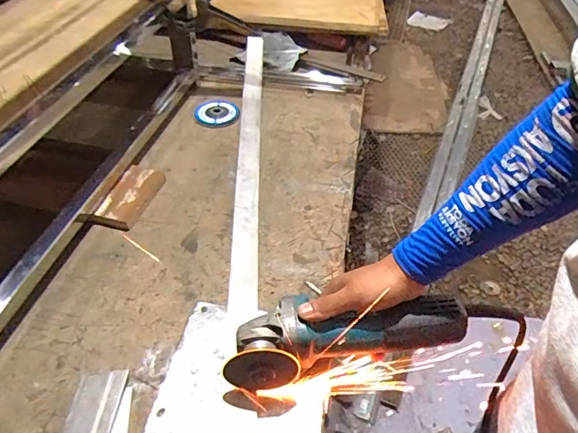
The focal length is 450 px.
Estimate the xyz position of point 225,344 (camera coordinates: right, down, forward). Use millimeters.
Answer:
(-79, 159, 564)

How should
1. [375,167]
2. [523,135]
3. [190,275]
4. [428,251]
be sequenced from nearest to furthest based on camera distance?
[523,135] → [428,251] → [190,275] → [375,167]

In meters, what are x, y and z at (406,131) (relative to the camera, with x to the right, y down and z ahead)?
(0.613, -0.444, 2.344)

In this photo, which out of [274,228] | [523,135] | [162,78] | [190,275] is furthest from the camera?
[162,78]

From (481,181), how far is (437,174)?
162.8 centimetres

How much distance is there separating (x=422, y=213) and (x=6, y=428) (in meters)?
1.615

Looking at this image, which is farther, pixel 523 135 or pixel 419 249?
pixel 419 249

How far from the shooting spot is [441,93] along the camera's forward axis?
2642 mm

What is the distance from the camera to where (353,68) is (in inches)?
43.21

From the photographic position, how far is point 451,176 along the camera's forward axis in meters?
2.005

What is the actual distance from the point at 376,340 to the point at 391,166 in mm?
1681

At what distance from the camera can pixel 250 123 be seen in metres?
0.895

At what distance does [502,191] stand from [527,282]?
1.347 meters

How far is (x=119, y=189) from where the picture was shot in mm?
722

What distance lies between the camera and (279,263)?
667 mm

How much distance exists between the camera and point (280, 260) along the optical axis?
26.46 inches

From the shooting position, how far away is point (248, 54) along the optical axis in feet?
3.518

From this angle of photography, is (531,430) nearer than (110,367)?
Yes

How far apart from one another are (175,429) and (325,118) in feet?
2.156

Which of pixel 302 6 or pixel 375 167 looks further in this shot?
pixel 375 167

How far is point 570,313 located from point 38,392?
542mm

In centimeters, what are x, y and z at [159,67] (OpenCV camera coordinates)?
(-27.5, -31.8, 96.4)

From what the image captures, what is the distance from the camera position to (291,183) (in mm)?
797
